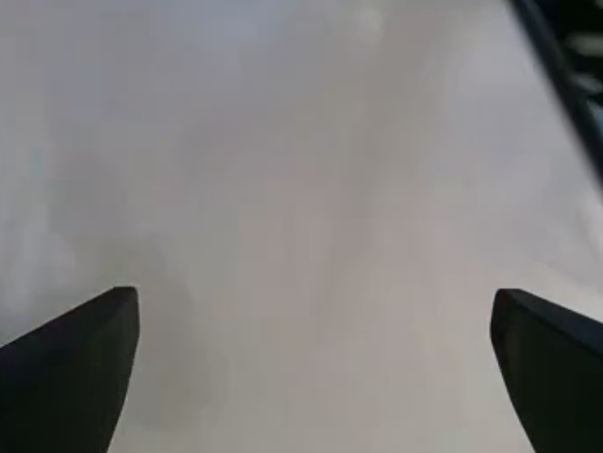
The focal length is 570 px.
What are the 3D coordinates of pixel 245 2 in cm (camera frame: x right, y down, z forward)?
(-3.3, -12.9, 32.3)

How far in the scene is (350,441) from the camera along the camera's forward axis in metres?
0.184

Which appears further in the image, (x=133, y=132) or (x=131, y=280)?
(x=133, y=132)

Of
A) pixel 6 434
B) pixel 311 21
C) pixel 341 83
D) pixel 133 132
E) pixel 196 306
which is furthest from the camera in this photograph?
pixel 311 21

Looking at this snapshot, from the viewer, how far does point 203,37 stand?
0.978 ft

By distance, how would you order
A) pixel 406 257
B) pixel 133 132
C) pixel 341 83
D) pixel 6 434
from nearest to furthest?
1. pixel 6 434
2. pixel 406 257
3. pixel 133 132
4. pixel 341 83

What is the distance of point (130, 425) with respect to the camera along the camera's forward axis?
0.578 feet

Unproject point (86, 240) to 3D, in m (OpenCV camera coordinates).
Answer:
(-0.084, 0.006, 0.213)

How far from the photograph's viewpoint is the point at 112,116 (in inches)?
10.02

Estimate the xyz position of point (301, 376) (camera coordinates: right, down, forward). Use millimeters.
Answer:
(-1, 51, 195)

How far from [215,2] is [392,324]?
213mm

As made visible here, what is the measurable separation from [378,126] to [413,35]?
3.18 inches

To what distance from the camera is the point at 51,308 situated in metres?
0.195

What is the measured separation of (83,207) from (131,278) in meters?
0.041

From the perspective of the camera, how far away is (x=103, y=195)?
8.97 inches

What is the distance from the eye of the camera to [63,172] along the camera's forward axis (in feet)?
0.760

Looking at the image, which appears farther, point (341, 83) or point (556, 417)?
point (341, 83)

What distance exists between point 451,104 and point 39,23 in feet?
0.724

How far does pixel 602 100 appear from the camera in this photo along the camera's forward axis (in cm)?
57.8

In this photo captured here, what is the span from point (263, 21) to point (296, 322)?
18.4cm

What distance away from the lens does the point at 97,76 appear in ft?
0.884

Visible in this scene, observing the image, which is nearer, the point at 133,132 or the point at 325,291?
the point at 325,291

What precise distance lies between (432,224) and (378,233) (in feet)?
0.080
